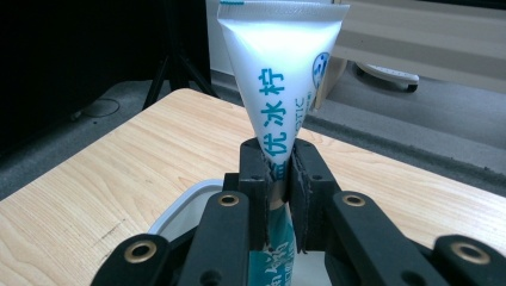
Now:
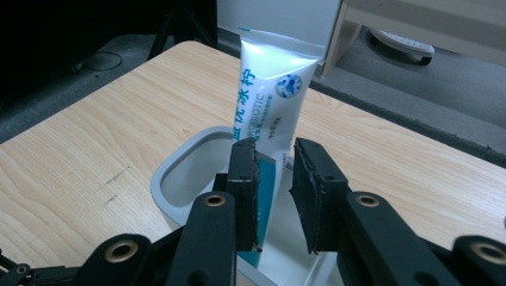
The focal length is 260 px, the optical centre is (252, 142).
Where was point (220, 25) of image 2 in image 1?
[213, 67]
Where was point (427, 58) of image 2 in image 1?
[413, 86]
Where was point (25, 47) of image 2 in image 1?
[26, 100]
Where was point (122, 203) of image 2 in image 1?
hidden
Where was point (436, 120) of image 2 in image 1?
[430, 145]
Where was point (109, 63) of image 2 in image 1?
[107, 109]
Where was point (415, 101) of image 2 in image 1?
[408, 127]
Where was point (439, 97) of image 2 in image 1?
[430, 121]
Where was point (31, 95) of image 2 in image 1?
[30, 146]
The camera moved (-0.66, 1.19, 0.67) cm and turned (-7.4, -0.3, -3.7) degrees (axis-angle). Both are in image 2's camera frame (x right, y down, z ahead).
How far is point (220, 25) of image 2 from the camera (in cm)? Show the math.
Same point in image 1: (213, 67)
Lens distortion: small
Corrected for the turn = (213, 67) rotated by (7.4, 0.3, 3.7) degrees = (219, 27)
Disparity in y = 27 - 25 = 2 px, too small to triangulate
Depth ≈ 163.1 cm
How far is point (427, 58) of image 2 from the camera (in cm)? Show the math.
Same point in image 1: (413, 86)
Lens distortion: small
Corrected for the turn = (413, 86) rotated by (7.4, 0.3, 3.7) degrees = (425, 61)
Disparity in y = 61 - 58 = 3 px, too small to triangulate
Depth ≈ 158.3 cm
